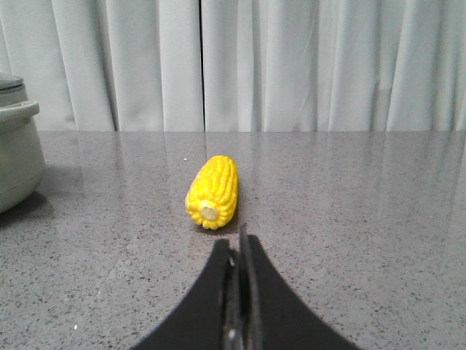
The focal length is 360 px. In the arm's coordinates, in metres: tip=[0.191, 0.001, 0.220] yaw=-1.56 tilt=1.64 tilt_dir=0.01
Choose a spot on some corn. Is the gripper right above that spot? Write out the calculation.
Corn: at (212, 191)
Spot straight below the gripper: below the picture
Offset right in the picture ~ -0.027 m
Offset up in the picture ~ 0.226 m
Picture right, in the arm's axes = (cos(yaw), sin(yaw)) = (cos(-1.56), sin(-1.56)) = (0.011, -1.000)
Picture up, in the arm's axes = (-sin(yaw), cos(yaw)) = (1.000, 0.011)
Move = offset right * picture right + offset up * picture up = -0.027 * (0.011, -1.000) + 0.226 * (1.000, 0.011) = (0.226, 0.029) m
Target = tip + move = (0.191, 0.001) + (0.226, 0.029) = (0.417, 0.030) m
Length of the move = sqrt(0.226**2 + 0.029**2) = 0.228 m
Lined up (within 0.02 m)? 0.228 >= 0.02, so no
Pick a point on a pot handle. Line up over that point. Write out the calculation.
Pot handle: at (18, 112)
Spot straight below the gripper: below the picture
Offset right in the picture ~ -0.206 m
Offset up in the picture ~ 0.240 m
Picture right, in the arm's axes = (cos(yaw), sin(yaw)) = (cos(-1.56), sin(-1.56)) = (0.011, -1.000)
Picture up, in the arm's axes = (-sin(yaw), cos(yaw)) = (1.000, 0.011)
Move = offset right * picture right + offset up * picture up = -0.206 * (0.011, -1.000) + 0.240 * (1.000, 0.011) = (0.238, 0.209) m
Target = tip + move = (0.191, 0.001) + (0.238, 0.209) = (0.429, 0.210) m
Length of the move = sqrt(0.238**2 + 0.209**2) = 0.317 m
Lined up before the move (within 0.02 m)? 0.317 >= 0.02, so no
